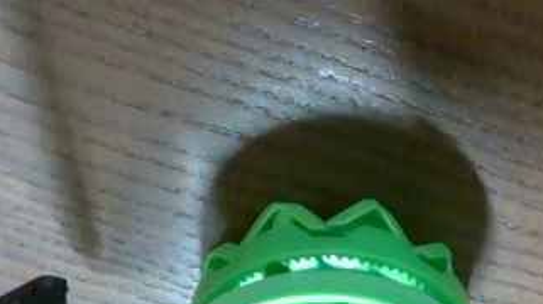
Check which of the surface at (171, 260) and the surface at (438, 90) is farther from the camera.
the surface at (171, 260)
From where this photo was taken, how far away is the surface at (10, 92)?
0.094 metres
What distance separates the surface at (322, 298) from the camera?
0.077 metres
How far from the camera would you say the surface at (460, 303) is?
0.084 metres
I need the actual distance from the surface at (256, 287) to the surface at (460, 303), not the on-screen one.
0.032 metres
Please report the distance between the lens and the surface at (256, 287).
0.081 metres
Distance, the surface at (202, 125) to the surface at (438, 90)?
0.039 metres
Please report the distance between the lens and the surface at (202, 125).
0.093 metres
